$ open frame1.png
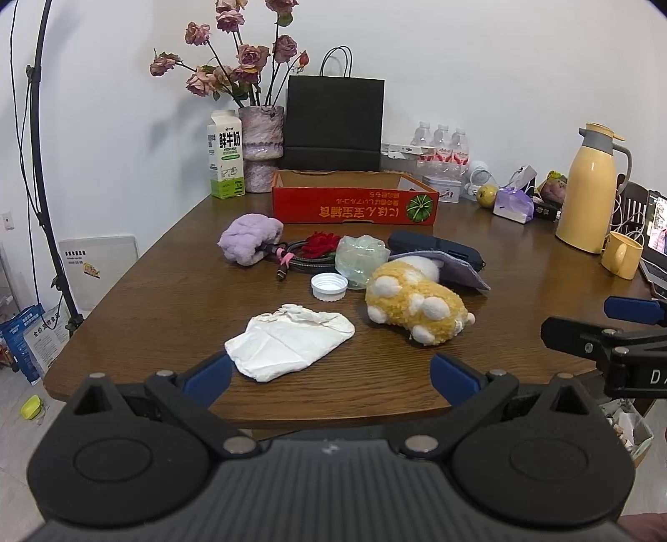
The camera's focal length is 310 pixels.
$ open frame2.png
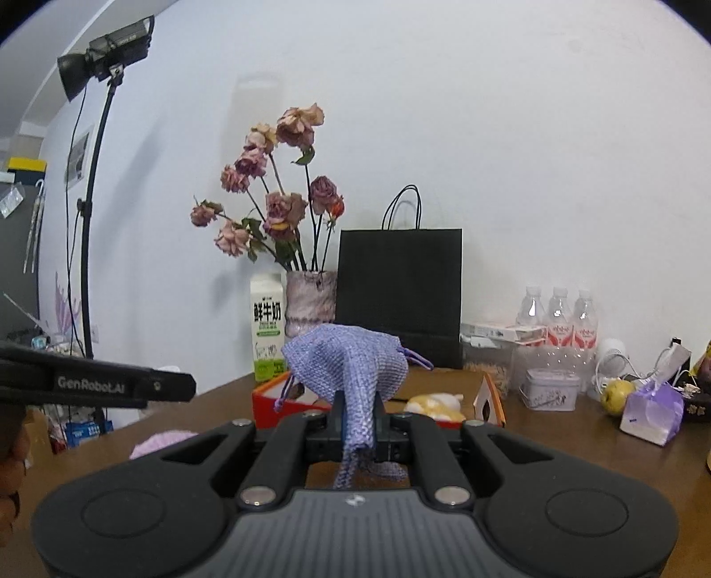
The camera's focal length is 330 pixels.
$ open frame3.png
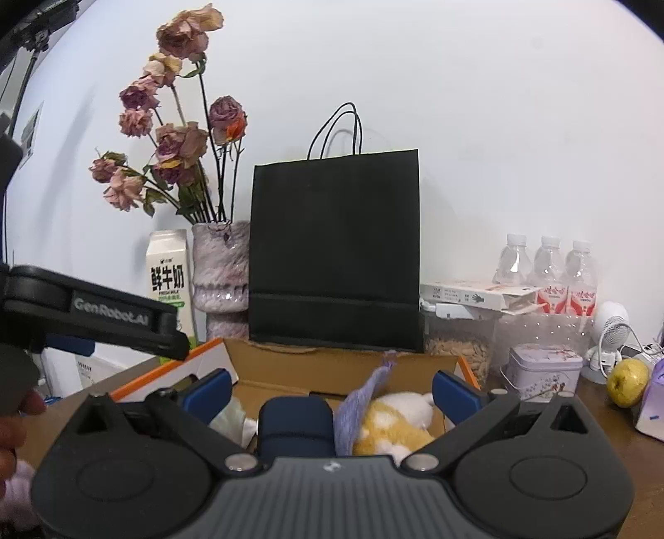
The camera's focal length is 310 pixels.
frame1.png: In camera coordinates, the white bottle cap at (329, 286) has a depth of 35.4 centimeters.
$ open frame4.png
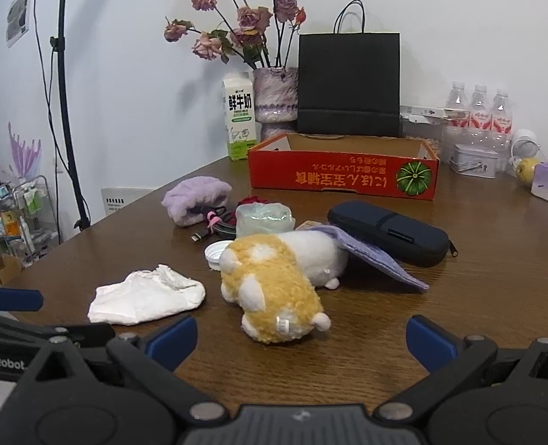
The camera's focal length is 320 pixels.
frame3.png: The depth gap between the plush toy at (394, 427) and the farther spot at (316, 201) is 17.9 centimeters.
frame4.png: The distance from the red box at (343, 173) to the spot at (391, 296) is 29.7 centimeters.
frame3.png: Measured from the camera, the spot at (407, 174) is 36.4 centimeters away.
